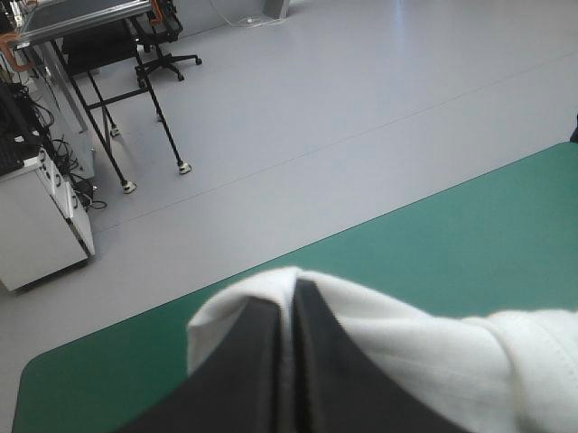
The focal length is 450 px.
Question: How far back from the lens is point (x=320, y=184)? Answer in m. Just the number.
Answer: 2.38

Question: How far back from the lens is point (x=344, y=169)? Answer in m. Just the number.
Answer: 2.44

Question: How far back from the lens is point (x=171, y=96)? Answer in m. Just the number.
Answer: 3.90

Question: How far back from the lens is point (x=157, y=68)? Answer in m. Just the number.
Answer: 4.51

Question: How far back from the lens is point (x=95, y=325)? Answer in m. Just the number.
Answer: 1.93

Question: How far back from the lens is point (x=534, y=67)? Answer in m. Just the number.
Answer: 2.93

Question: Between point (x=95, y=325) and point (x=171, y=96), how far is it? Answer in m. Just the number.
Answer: 2.43

